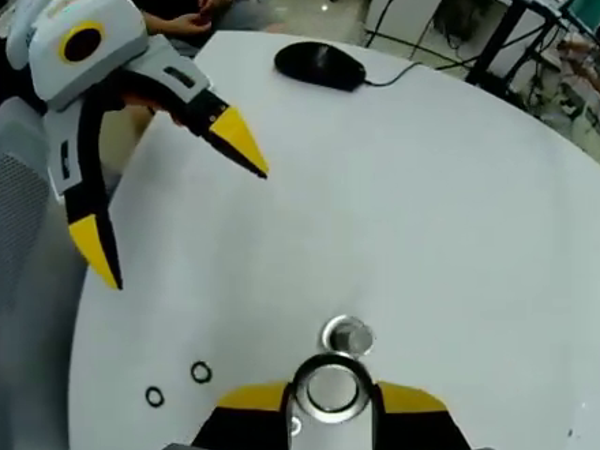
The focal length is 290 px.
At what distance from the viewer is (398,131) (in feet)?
0.97

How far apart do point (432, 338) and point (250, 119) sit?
0.28 metres

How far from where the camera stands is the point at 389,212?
0.26m

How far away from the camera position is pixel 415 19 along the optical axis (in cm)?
143.5

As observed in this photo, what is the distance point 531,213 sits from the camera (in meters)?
0.27

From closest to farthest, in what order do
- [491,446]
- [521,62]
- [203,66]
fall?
[491,446]
[203,66]
[521,62]

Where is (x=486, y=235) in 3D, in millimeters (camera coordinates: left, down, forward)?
(-193, 6, 257)

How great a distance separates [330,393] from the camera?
0.653 feet

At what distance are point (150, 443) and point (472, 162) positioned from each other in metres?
0.44

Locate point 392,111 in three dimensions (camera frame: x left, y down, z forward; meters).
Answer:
(-0.104, -0.136, 0.309)

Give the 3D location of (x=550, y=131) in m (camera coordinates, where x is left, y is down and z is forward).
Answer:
(-0.421, -0.180, 0.340)

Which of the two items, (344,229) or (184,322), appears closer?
(184,322)

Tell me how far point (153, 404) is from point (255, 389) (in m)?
0.17

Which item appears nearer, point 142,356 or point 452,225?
point 142,356

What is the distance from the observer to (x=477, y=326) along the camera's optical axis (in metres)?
0.22

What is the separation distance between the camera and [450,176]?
0.28 metres

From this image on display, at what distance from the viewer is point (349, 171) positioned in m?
0.27

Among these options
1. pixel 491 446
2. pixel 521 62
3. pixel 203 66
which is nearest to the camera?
pixel 491 446

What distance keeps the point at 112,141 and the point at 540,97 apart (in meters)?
2.47

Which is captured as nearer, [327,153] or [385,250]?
[385,250]

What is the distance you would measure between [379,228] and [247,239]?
0.12 meters

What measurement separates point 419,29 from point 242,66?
1830mm

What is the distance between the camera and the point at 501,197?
0.28 metres
